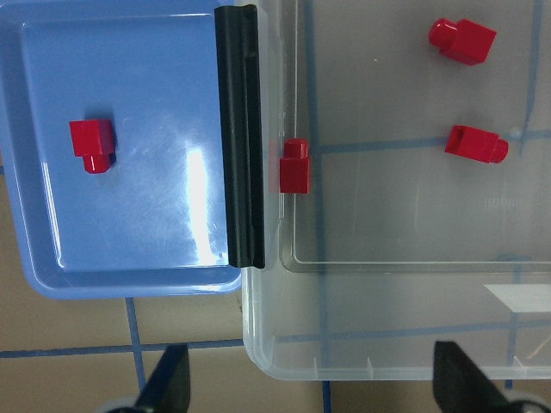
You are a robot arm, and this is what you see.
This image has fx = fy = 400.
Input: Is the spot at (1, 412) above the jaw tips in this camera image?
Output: no
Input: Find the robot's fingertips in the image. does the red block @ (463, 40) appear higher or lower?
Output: higher
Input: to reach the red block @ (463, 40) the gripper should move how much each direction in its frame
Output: 0.173 m to the right, 0.198 m up, 0.256 m forward
